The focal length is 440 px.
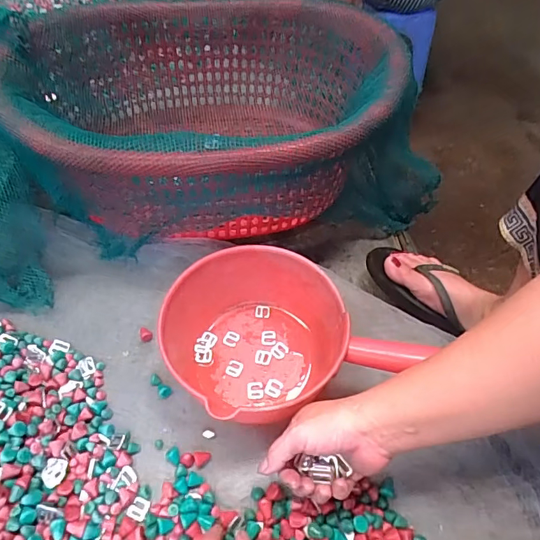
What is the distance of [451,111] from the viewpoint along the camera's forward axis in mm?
1150

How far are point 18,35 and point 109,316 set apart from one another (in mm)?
370

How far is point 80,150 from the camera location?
0.447 m

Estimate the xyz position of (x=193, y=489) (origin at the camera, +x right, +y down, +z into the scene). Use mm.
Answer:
(-75, 215, 440)

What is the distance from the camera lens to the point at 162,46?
71.0cm

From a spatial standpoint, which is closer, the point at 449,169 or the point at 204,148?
the point at 204,148

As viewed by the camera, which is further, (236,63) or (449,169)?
(449,169)

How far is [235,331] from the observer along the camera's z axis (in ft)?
1.793

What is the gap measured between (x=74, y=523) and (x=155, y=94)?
25.44 inches

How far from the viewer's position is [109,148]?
1.488 feet

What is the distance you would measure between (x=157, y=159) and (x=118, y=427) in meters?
0.288

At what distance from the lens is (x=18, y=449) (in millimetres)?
429

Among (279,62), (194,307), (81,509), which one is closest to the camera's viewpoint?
(81,509)

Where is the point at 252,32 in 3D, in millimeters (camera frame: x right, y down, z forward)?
(-28, -389, 707)

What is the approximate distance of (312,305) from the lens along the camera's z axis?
1.698 ft

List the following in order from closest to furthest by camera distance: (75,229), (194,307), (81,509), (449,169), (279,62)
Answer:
1. (81,509)
2. (194,307)
3. (75,229)
4. (279,62)
5. (449,169)

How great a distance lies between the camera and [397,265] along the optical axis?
1.850ft

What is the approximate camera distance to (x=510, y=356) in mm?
300

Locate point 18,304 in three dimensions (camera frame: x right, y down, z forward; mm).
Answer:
(-311, 42, 538)

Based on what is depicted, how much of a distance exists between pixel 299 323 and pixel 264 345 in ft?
0.163

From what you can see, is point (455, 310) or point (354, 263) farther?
point (354, 263)

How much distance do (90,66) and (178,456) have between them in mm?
586

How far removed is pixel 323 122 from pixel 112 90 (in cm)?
36.2
